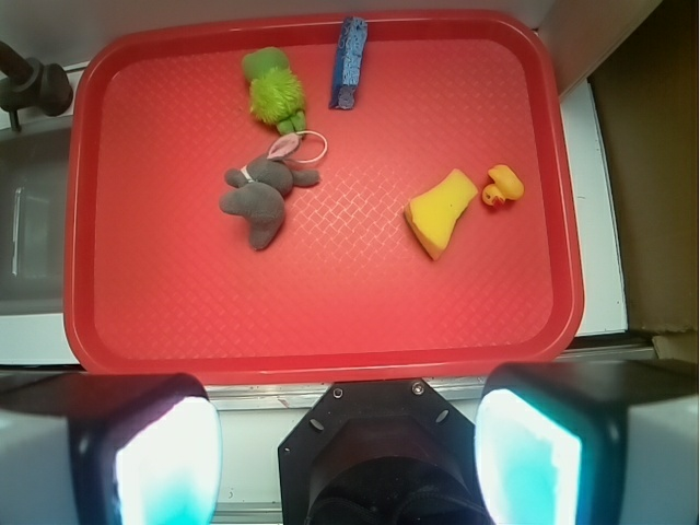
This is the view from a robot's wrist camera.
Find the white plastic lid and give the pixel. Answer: This photo doesn't show any white plastic lid.
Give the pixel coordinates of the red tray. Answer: (130, 317)
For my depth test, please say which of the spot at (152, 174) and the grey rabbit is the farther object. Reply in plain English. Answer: Of the spot at (152, 174) and the grey rabbit, the one with the larger depth is the spot at (152, 174).
